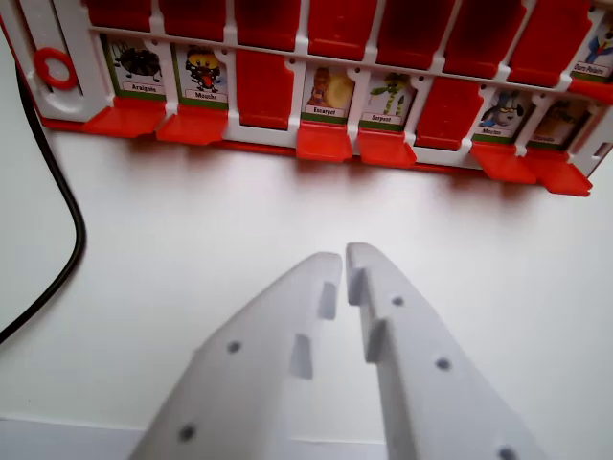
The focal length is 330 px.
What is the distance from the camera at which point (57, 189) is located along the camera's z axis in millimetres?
182

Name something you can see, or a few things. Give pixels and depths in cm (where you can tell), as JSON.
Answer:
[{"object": "black cable", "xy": [73, 210]}, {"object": "fly card", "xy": [204, 76], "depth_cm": 16.5}, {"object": "red-and-white plastic flap-card game board", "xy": [287, 134], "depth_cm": 17.8}, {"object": "snail card", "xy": [328, 92], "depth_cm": 17.0}, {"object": "plain white tabletop", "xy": [191, 259], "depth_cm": 18.8}, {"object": "snake card", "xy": [387, 100], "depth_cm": 17.3}]

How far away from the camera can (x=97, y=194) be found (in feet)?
0.606

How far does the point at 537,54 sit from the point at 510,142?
50mm

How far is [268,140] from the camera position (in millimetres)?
181

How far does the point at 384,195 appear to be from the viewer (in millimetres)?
199

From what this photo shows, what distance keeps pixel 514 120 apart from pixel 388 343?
0.167 m

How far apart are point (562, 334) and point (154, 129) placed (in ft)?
0.856

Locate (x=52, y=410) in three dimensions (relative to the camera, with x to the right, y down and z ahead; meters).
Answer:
(-0.139, 0.103, 0.176)

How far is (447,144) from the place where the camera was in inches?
7.12

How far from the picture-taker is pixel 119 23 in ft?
0.469

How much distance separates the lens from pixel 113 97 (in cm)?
16.8

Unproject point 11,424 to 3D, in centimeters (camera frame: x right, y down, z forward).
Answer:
(-16.2, 11.1, 17.4)

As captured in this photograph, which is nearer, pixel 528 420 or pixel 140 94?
pixel 140 94

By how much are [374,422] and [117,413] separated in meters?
0.143

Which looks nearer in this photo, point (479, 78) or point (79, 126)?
point (479, 78)

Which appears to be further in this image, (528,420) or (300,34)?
(528,420)

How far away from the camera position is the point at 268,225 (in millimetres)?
192
